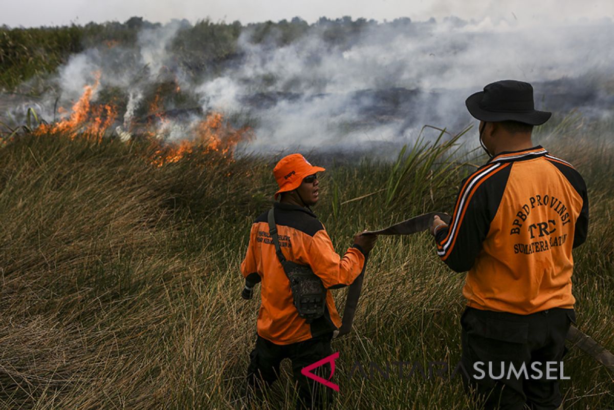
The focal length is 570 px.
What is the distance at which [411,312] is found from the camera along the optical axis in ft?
11.6

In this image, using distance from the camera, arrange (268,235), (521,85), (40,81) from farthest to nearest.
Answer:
(40,81)
(268,235)
(521,85)

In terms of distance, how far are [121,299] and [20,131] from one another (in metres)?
5.39

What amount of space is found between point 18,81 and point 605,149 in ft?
39.4

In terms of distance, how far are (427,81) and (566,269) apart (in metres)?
8.82

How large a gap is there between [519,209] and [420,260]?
86.1 inches

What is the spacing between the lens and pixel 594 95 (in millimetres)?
10938

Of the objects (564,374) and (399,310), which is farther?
(399,310)

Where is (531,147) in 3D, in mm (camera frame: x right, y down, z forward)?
(900, -229, 2303)

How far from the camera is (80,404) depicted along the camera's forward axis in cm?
270

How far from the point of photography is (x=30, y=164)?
600cm

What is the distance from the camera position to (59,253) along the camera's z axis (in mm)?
4312

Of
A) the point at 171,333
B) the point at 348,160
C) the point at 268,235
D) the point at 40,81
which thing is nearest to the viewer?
the point at 268,235

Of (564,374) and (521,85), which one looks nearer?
(521,85)

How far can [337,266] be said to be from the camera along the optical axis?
102 inches

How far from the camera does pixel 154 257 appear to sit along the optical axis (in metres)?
4.69

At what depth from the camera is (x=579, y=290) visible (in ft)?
12.4

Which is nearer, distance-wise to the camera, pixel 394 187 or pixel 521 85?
pixel 521 85

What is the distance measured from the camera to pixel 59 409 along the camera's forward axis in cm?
267

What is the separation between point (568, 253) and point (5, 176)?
17.0ft

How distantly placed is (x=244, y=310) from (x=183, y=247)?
64.6 inches

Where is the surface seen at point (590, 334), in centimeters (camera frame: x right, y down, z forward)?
(158, 72, 320)

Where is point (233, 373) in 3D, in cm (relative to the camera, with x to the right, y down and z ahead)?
(-40, 92, 313)
